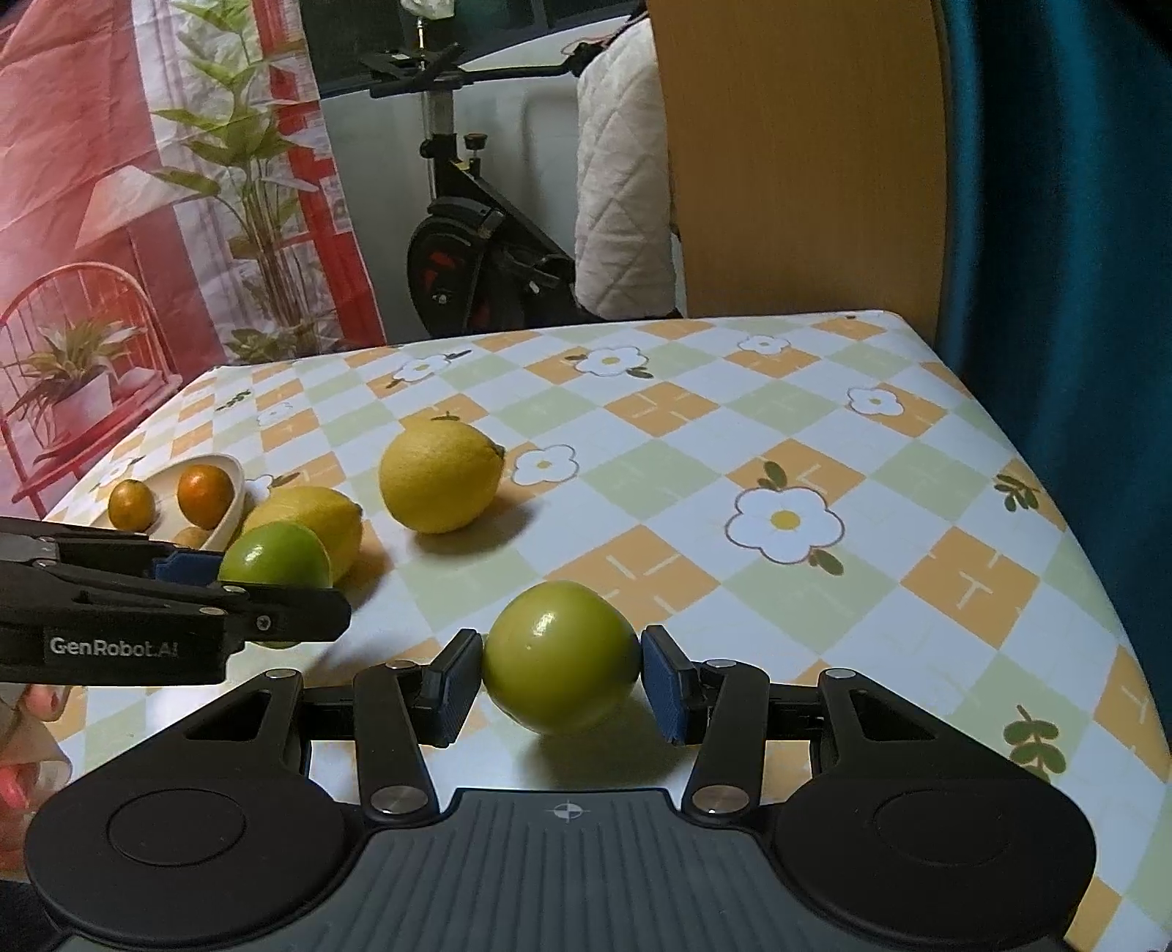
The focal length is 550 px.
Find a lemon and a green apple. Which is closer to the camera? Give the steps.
Lemon: at (441, 467), depth: about 25.3 cm
Green apple: at (559, 652), depth: about 12.9 cm
Depths: 12.9 < 25.3
Closer: green apple
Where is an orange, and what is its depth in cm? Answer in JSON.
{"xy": [205, 491], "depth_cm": 30.7}
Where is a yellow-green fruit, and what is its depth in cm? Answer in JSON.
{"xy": [323, 510], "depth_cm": 24.4}
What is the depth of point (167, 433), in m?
0.522
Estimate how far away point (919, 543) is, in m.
0.216
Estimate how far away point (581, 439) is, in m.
0.335
